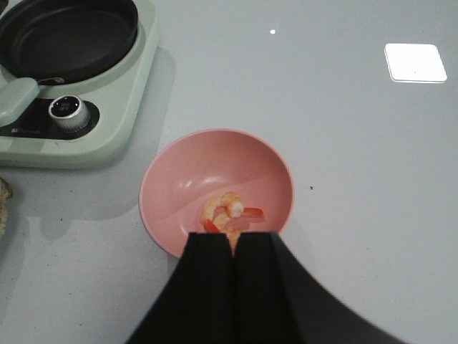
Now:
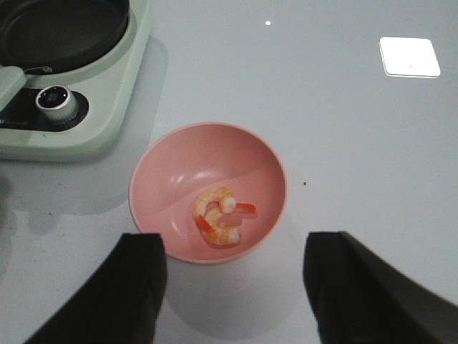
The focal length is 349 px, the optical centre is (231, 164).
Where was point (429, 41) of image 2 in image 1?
[434, 47]
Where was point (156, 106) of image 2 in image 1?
[164, 114]
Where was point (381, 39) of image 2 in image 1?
[387, 45]
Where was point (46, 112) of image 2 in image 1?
[59, 120]
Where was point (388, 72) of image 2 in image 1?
[394, 77]
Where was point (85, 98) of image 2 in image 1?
[96, 107]
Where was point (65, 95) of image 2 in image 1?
[77, 105]
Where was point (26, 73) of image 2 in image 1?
[39, 84]
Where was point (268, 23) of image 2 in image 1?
[273, 31]
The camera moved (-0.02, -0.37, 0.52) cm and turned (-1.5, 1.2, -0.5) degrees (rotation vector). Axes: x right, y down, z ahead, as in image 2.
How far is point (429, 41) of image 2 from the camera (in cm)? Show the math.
In image 1: (434, 47)
Lens distortion: small
Without the rotation = (434, 47) rotated by (1.5, -1.2, 0.5) degrees = (427, 40)
Parallax in x = 427 − 429 = -2 px, too small to triangulate
Depth ≈ 46.8 cm
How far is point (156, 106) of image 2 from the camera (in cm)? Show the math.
In image 1: (164, 114)
Lens distortion: small
Without the rotation = (164, 114) rotated by (1.5, -1.2, 0.5) degrees = (157, 104)
Parallax in y = 104 − 106 = -2 px, too small to triangulate
Depth ≈ 41.5 cm
